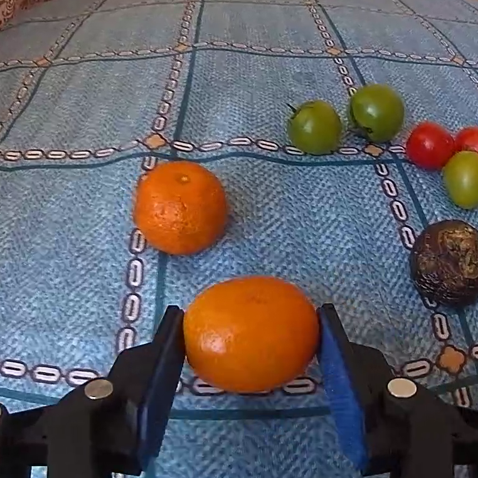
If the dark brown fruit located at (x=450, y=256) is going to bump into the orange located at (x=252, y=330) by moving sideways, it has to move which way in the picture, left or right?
left
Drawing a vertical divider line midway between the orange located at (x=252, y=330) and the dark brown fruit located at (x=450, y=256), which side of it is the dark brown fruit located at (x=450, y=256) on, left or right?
right
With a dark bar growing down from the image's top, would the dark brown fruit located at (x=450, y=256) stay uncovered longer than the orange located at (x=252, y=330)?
no
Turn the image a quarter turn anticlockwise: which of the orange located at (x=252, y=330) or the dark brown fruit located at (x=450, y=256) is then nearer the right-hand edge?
the orange
